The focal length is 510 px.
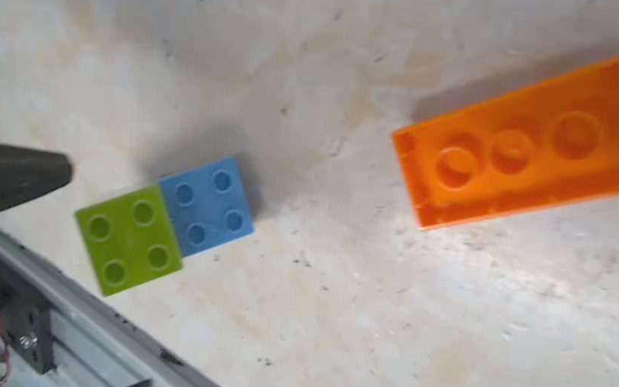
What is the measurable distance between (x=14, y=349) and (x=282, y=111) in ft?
1.088

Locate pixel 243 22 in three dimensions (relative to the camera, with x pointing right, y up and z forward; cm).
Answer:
(-2.7, 6.2, 19.9)

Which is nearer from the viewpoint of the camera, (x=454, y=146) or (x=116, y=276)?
(x=454, y=146)

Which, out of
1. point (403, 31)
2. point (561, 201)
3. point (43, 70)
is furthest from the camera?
point (43, 70)

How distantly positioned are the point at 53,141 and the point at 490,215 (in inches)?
10.10

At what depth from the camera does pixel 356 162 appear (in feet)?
0.622

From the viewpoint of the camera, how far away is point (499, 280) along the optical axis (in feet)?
0.570

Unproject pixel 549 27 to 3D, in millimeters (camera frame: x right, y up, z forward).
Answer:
(64, 42, 146)

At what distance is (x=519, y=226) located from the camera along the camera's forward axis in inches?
6.51

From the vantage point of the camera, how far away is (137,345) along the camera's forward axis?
1.039ft

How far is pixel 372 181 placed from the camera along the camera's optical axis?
0.618 feet

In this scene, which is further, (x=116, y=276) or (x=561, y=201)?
(x=116, y=276)

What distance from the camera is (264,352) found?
246mm

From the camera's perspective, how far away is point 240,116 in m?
0.214

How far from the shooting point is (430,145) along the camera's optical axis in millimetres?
163

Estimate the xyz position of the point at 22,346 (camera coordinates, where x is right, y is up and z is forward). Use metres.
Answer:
(-0.223, -0.111, 0.369)

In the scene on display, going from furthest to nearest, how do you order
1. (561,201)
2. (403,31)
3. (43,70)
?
(43,70) > (403,31) > (561,201)

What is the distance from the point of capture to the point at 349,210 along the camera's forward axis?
19.7cm

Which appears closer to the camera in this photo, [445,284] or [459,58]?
[459,58]

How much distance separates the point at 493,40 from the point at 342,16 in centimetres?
5.0

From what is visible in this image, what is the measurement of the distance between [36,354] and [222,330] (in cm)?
20.1

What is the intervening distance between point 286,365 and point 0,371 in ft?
1.059

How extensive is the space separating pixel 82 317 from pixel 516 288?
27.8 centimetres
